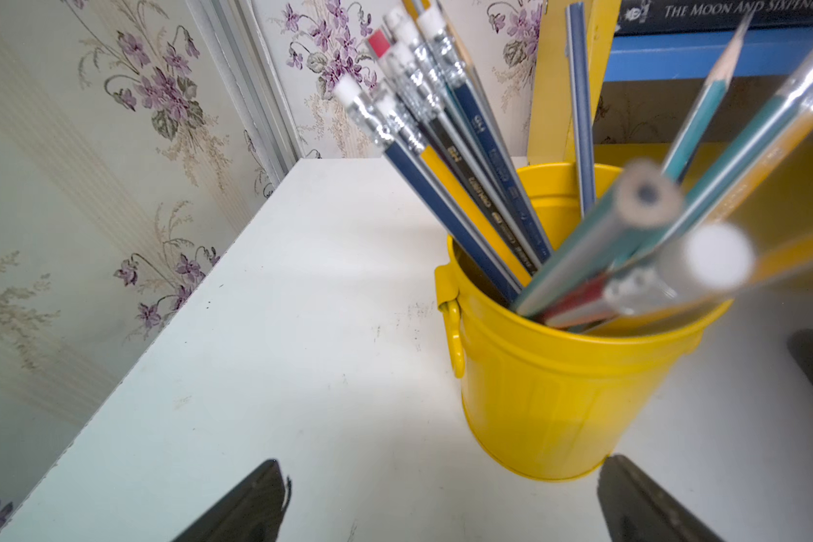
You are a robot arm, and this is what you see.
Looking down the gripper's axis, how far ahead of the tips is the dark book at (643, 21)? ~5.2 in
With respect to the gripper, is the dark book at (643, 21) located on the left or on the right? right
